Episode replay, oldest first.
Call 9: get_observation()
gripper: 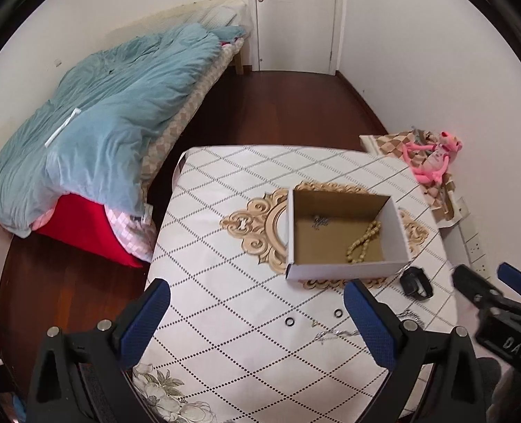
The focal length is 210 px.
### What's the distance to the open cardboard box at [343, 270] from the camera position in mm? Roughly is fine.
261 mm

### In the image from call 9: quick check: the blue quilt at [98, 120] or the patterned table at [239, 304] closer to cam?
The patterned table

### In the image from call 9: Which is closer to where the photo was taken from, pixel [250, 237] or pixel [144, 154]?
Pixel [250, 237]

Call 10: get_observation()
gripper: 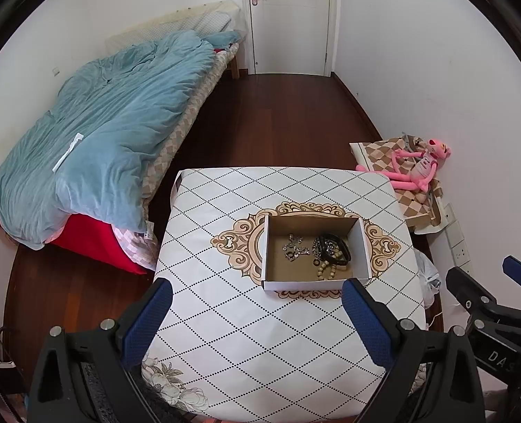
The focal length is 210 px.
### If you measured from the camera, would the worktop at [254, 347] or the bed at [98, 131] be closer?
The worktop

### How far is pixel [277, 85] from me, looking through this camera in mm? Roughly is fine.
1852 mm

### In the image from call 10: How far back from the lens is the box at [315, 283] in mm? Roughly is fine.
310 mm

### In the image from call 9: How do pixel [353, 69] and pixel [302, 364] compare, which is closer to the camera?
Pixel [302, 364]

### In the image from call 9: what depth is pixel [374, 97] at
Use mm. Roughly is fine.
1279 mm

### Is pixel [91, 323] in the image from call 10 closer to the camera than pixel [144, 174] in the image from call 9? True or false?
False

